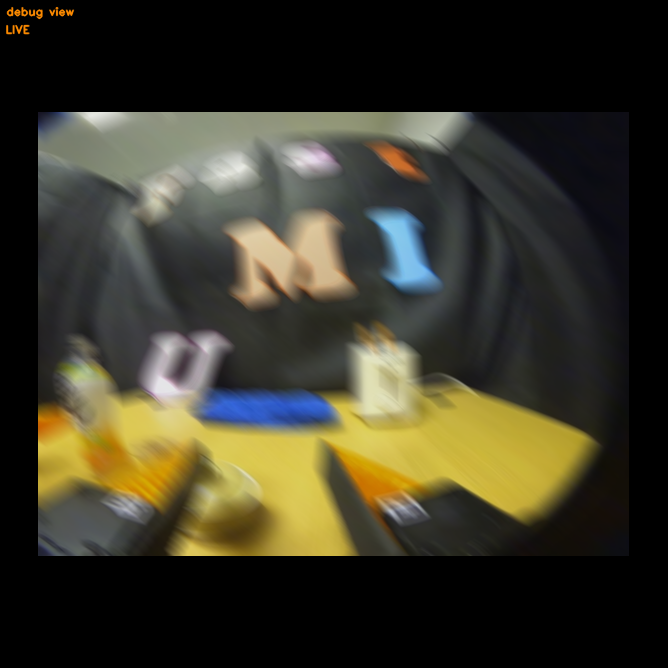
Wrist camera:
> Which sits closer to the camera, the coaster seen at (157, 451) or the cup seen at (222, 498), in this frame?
The cup.
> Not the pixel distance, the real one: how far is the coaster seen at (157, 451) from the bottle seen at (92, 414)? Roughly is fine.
About 8 inches.
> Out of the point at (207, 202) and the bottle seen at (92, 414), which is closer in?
The bottle seen at (92, 414).
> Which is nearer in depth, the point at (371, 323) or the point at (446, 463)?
The point at (446, 463).
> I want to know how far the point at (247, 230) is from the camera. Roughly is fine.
About 32 inches.
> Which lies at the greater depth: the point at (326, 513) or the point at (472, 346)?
The point at (472, 346).
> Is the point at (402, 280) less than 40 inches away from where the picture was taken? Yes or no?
Yes.
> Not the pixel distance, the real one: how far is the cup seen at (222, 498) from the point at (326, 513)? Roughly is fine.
About 5 inches.
